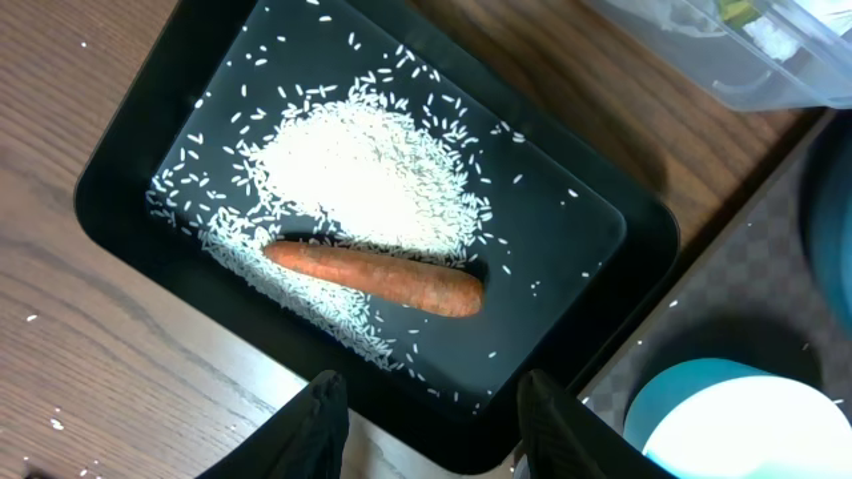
Q: need to line the fingers up with the black tray @ [466, 439], which way, left or right?
A: Right.
Q: Please report the distance between the fingertips and the carrot stick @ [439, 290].
A: 14.5 cm.
Q: With 20 cm more along my pointing direction, would I still be short of the black tray @ [466, 439]? (Y/N)
A: N.
Q: Up or down in the image to point at the black tray @ [466, 439]?
A: Down.
